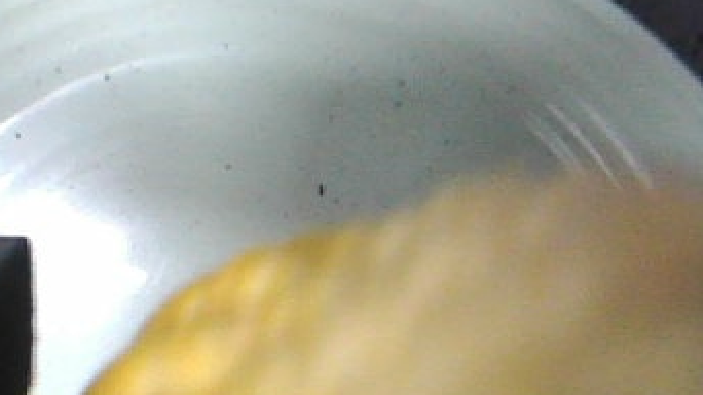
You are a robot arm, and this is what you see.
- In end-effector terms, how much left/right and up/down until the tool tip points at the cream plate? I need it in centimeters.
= left by 1.6; up by 0.5
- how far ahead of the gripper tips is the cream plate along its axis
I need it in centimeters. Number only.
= 6.4
